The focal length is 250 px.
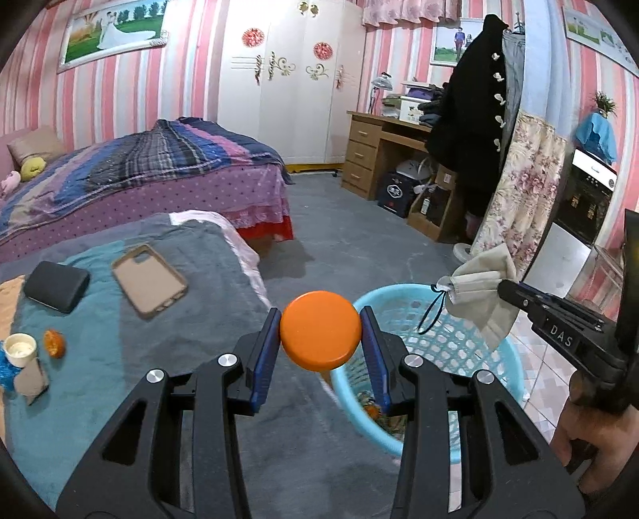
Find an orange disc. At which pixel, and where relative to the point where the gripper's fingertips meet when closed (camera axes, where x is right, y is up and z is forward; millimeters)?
(320,330), offset (1, 2, -27)

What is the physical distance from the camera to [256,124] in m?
2.027

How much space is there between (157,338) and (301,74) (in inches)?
99.91

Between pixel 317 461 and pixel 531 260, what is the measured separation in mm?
1506

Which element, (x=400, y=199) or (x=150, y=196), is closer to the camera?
(x=150, y=196)

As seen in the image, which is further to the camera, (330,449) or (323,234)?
(323,234)

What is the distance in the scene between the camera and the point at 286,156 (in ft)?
7.802

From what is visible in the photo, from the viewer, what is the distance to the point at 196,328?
23.0 cm

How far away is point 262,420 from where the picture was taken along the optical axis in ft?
0.536

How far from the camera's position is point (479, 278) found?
0.189m

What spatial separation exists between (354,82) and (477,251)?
90.75 inches

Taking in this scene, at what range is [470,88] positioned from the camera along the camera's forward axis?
904 mm

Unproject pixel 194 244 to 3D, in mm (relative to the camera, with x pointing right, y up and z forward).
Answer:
(-190, 14, 343)

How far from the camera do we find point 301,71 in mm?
1932

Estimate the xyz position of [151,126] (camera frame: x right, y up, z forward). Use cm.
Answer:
(-175.7, 134.2, 189.2)

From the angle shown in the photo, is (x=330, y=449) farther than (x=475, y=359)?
No

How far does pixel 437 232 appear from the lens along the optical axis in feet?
5.096

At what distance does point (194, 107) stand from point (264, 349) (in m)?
2.872
